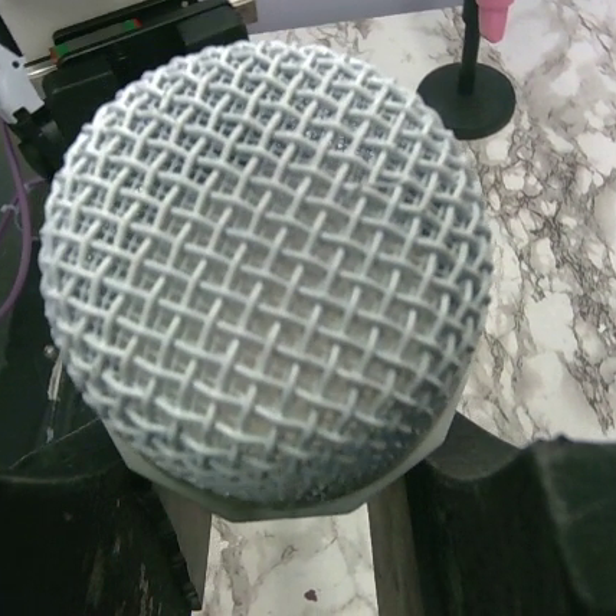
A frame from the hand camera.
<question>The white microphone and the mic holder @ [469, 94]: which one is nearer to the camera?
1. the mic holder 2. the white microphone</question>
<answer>2</answer>
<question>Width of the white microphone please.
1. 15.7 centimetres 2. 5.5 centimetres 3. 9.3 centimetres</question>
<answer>2</answer>
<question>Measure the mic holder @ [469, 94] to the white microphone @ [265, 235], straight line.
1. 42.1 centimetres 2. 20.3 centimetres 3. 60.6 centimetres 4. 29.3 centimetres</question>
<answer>3</answer>
